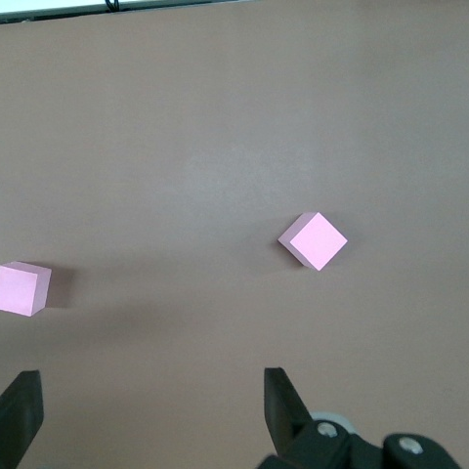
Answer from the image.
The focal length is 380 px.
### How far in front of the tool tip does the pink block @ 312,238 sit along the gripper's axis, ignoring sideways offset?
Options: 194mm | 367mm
367mm

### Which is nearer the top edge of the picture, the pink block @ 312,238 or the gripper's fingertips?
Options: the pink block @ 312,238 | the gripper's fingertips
the pink block @ 312,238

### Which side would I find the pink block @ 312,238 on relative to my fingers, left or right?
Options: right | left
right

